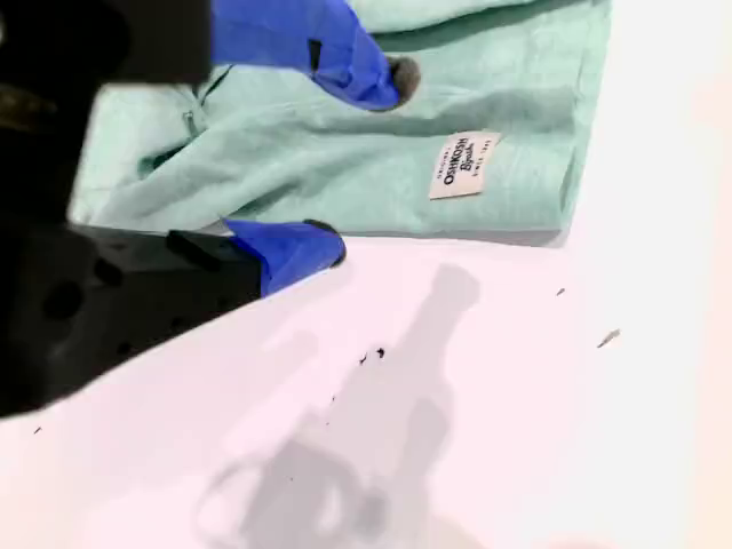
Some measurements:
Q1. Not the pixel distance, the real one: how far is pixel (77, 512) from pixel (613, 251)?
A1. 249 mm.

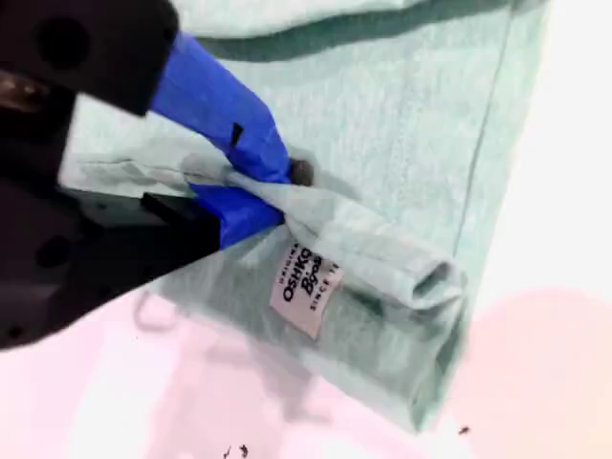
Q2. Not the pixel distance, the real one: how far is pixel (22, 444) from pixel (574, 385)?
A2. 256 mm.

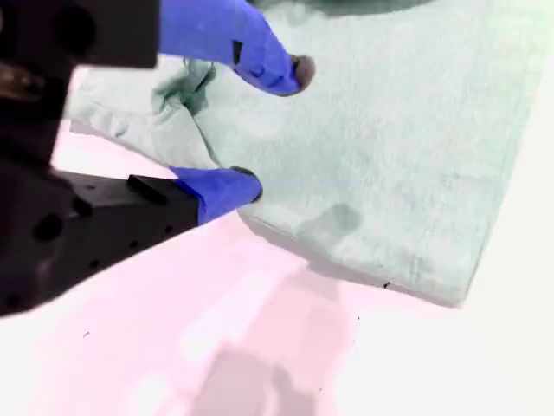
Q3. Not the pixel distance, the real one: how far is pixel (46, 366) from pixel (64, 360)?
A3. 17 mm.

